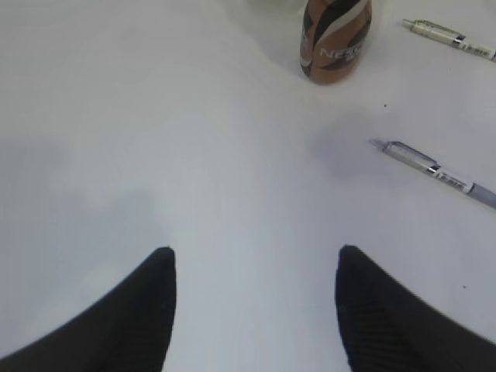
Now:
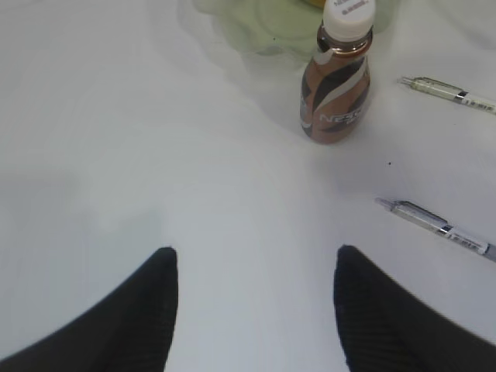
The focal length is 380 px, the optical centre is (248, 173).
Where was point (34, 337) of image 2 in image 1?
[34, 260]
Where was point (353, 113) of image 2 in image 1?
[353, 49]
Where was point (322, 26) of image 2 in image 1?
out of view
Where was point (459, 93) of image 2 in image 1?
[457, 37]
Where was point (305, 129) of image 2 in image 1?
[304, 67]
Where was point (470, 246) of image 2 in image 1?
[456, 185]
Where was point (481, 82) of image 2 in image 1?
[480, 28]
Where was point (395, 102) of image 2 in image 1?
[394, 45]
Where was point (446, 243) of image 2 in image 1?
[435, 184]
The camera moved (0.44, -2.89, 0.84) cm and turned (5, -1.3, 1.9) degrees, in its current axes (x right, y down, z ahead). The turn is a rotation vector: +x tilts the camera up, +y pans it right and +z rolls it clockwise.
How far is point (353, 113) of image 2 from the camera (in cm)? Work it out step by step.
Same point in image 1: (353, 49)
Lens distortion: small
Corrected for the turn = (353, 49) rotated by (-5, 1.3, -1.9) degrees = (356, 81)
Shift in y = 81 - 113 = -32 px
Pixels from centre = 81 - 173 = -92 px
Depth = (focal length * move down - pixels from centre * move ahead) / shift = (380 * (-2.89) - (-92) * 0.84) / (-32) = (-1098.2 - (-77.28)) / (-32) = -1020.92 / (-32) = 31.9 cm
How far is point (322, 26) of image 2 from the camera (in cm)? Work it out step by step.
Same point in image 1: out of view, so can't triangulate
Estimated depth ≈ 25.6 cm
